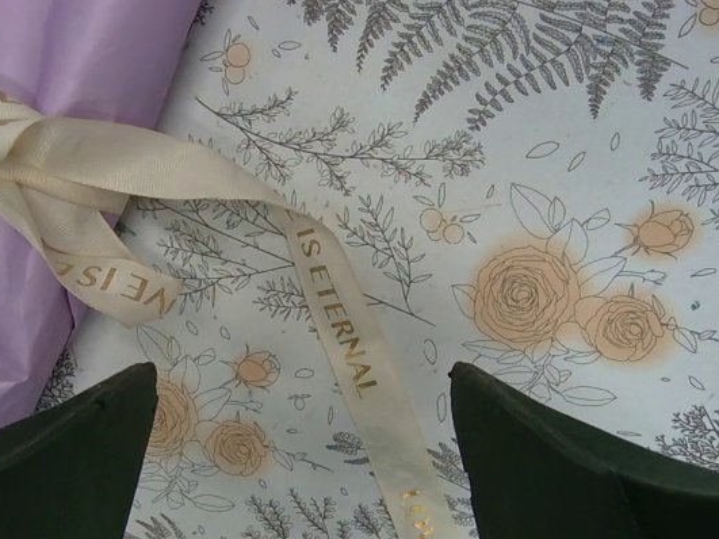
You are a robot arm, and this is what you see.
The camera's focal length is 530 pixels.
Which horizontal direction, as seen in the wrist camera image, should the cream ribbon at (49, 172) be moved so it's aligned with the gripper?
Right
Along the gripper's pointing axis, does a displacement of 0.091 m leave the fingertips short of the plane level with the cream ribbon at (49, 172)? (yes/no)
No
